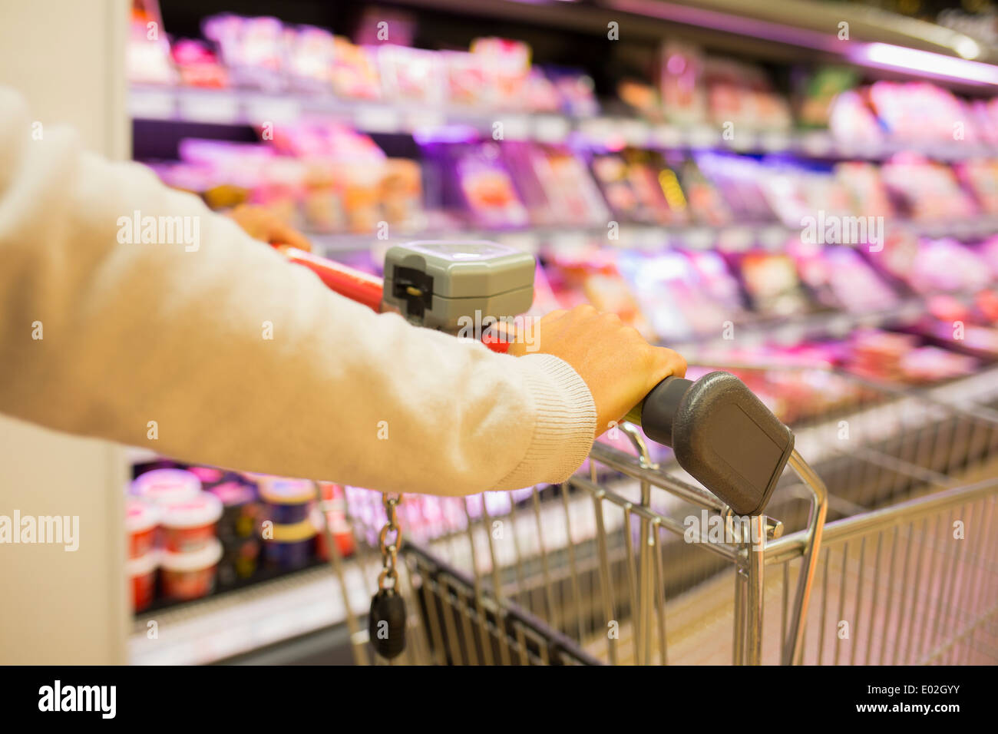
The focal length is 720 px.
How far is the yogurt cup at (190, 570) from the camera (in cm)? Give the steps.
Edges: (159, 554), (222, 554)
Physical size ≈ 16.7 cm
Size in pixels = 222 - 159 = 63 px
Distance from the camera = focal length · physical size / size in pixels = 720 · 16.7 / 63 = 190.9 cm
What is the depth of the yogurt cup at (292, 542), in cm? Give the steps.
Edges: (262, 534), (316, 534)
Physical size ≈ 15.4 cm
Size in pixels = 316 - 262 = 54 px
Distance from the camera = focal length · physical size / size in pixels = 720 · 15.4 / 54 = 205.3 cm
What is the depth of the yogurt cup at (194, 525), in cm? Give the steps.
Edges: (159, 517), (221, 517)
Physical size ≈ 16.4 cm
Size in pixels = 221 - 159 = 62 px
Distance from the camera = focal length · physical size / size in pixels = 720 · 16.4 / 62 = 190.5 cm
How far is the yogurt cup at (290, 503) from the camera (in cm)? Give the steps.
Edges: (259, 497), (315, 497)
Physical size ≈ 16.0 cm
Size in pixels = 315 - 259 = 56 px
Distance from the camera = focal length · physical size / size in pixels = 720 · 16.0 / 56 = 205.7 cm
